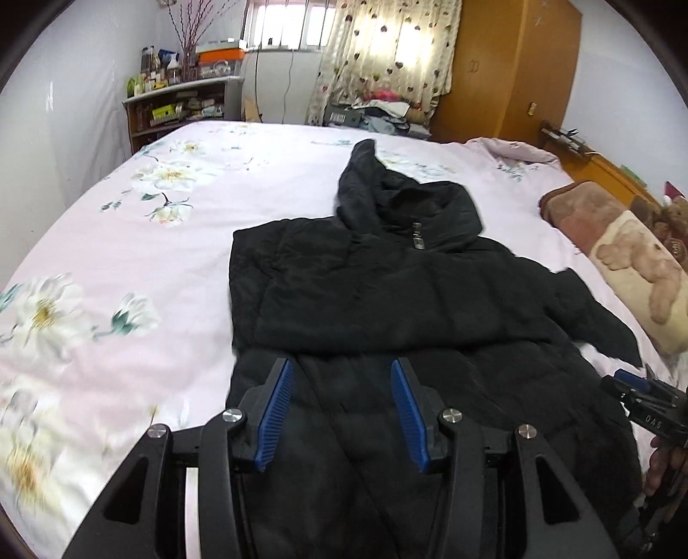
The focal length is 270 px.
Input: What's the depth of the black hooded puffer jacket located at <387, 310> in this frame? (in cm) Roughly is fine. Use a full sentence.
Output: The distance between the lens and the black hooded puffer jacket located at <387, 310> is 25 centimeters.
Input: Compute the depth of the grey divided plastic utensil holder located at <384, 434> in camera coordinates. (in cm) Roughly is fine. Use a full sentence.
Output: The camera can't see the grey divided plastic utensil holder from here.
Input: Depth-wise, the point at <174, 389> or the point at <446, 147>: which comes first? Use a full sentence.
Output: Of the two, the point at <174, 389> and the point at <446, 147>, the one nearest the camera is the point at <174, 389>.
